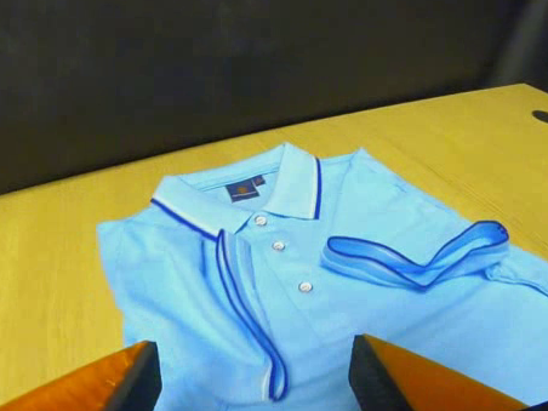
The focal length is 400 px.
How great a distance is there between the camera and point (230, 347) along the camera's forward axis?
8.12 inches

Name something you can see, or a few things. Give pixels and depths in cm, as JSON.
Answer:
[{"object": "yellow wood-grain bench", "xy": [21, 292], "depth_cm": 23.9}]

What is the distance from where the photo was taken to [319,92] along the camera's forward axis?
45.5cm

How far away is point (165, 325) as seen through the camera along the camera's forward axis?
0.220 metres

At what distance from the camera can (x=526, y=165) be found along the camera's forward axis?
0.376 m

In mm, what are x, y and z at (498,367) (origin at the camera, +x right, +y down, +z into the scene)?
(132, 107, 179)

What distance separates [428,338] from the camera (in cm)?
20.4

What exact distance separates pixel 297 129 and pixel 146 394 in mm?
377

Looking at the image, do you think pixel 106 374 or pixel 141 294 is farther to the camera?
pixel 141 294

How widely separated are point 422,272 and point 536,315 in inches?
3.55

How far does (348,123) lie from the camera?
45.4 cm

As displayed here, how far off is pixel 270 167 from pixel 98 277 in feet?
0.602

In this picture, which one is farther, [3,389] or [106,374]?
[3,389]

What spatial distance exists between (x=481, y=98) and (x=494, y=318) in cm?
45.7

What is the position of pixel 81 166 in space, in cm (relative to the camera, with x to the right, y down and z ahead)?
(-21.6, -4.9, 39.6)

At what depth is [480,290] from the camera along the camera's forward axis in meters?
0.228

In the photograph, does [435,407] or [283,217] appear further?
[283,217]

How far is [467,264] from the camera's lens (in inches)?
9.39
